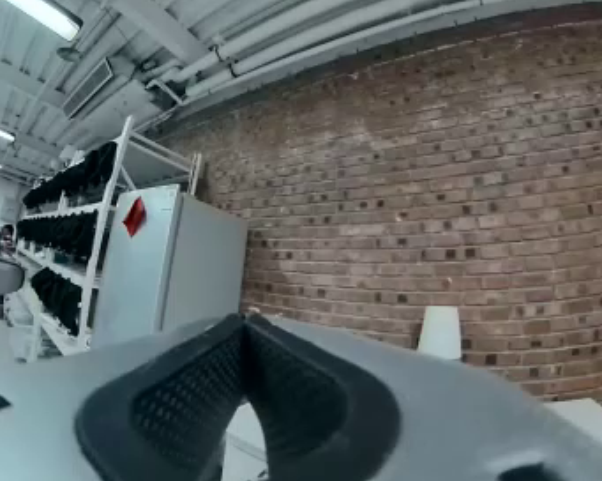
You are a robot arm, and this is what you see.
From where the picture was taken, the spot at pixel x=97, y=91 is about 1679 millimeters away.
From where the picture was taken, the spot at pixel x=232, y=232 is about 1339 millimeters away.
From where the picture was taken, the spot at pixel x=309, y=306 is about 1314 millimeters away.
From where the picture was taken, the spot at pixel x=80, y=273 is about 1215 millimeters away.
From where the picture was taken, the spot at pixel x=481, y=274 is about 1017 millimeters away.
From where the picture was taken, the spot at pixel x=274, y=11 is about 1387 millimeters away.
